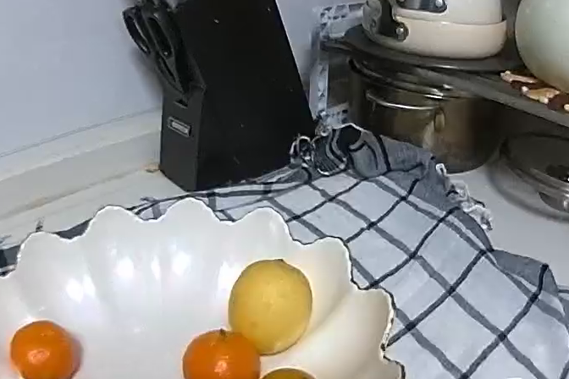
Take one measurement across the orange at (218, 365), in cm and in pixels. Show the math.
True size ≈ 4.6 cm
Edge pixels: (183, 365), (259, 365)
Size in pixels = 259 − 183 = 76 px
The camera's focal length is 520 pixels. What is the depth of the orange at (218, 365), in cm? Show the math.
Depth = focal length × true size ÷ size in pixels = 520 × 4.6 ÷ 76 = 31.5 cm
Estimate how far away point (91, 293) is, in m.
0.372
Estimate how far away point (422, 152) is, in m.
0.552
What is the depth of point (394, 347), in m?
0.365
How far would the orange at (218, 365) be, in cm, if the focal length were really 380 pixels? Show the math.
Depth = focal length × true size ÷ size in pixels = 380 × 4.6 ÷ 76 = 23.0 cm
